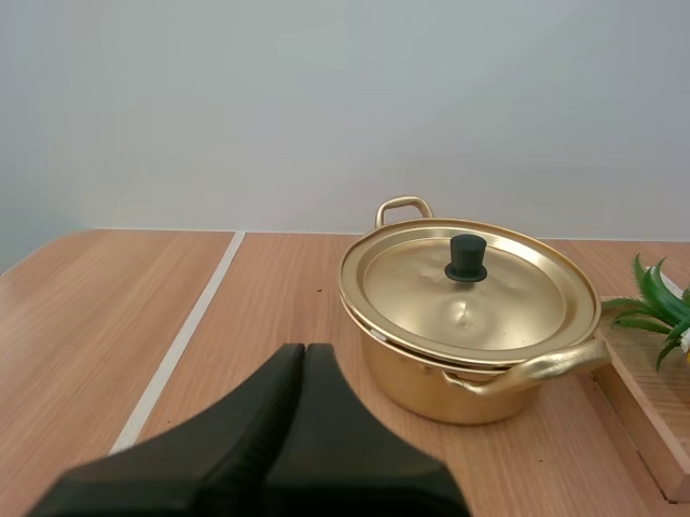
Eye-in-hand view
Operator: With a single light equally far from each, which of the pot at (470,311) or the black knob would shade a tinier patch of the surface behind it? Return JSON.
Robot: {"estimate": "the black knob"}
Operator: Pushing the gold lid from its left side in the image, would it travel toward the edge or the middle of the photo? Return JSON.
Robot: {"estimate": "the edge"}
